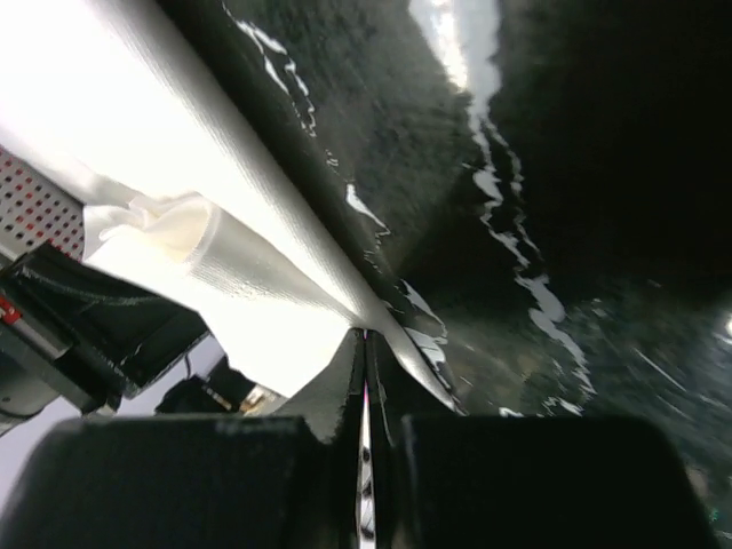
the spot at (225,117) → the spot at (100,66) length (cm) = 3.3
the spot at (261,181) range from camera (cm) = 9.9
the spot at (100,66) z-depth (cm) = 9.6
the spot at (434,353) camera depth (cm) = 14.3
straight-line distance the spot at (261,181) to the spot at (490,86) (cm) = 6.1
